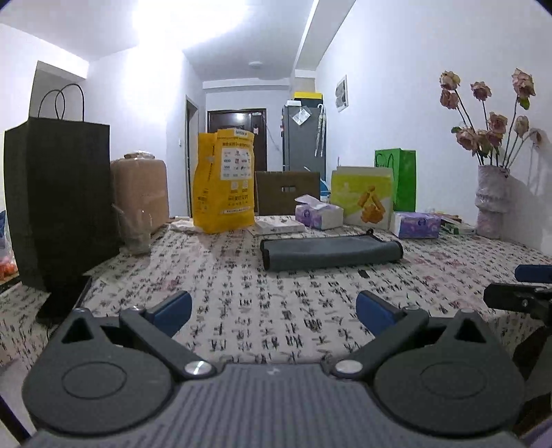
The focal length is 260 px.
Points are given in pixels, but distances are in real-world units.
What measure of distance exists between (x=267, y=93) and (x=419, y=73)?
13.600 feet

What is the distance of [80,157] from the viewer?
1.339ft

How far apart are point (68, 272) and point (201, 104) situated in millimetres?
4833

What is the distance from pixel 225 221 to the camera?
0.766 meters

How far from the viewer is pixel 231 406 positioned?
45 millimetres

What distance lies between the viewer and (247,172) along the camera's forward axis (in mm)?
774

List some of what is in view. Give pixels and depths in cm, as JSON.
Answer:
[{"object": "yellow-green box", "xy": [362, 196], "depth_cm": 80.1}, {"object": "patterned tablecloth", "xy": [242, 296], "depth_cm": 38.2}, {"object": "green bag", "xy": [397, 176], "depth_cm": 79.4}, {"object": "grey towel", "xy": [329, 253], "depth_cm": 48.7}, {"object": "yellow bag", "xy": [224, 179], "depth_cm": 72.5}, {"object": "flower vase", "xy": [492, 202], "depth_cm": 60.2}]

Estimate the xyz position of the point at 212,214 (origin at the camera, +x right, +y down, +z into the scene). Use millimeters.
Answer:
(-187, -46, 746)

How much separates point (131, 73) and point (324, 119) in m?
2.678

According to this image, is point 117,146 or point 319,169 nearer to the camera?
point 117,146

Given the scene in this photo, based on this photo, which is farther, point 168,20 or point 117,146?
point 117,146

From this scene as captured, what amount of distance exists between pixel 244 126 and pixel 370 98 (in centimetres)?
356.8

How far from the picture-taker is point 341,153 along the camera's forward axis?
266.8 centimetres

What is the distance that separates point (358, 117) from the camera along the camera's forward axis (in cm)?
206.2

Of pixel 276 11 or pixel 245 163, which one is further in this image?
pixel 276 11

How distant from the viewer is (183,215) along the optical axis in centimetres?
356.7

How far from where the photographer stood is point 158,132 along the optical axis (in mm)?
2687

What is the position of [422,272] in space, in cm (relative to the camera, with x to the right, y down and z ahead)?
(29.0, 8.3, 44.3)
